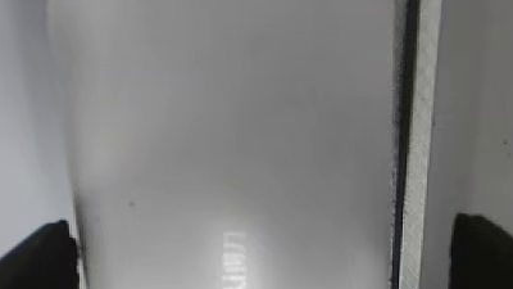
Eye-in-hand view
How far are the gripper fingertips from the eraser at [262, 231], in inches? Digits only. 0.2
